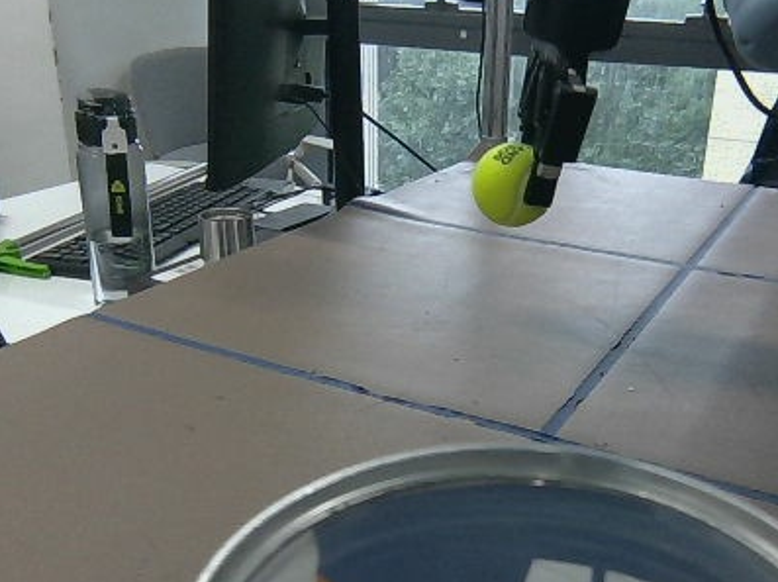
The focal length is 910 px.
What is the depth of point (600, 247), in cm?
95.7
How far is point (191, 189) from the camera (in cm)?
146.5
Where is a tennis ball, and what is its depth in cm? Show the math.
Location: (502, 171)
Endpoints: (497, 145), (514, 226)
Size in the image = √((514 − 497)² + (226 − 145)²) = 83 px
True size ≈ 6.4 cm
Distance from the camera = focal length × true size / size in the image = 910 × 6.4 / 83 = 70.2 cm
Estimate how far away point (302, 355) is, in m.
0.68
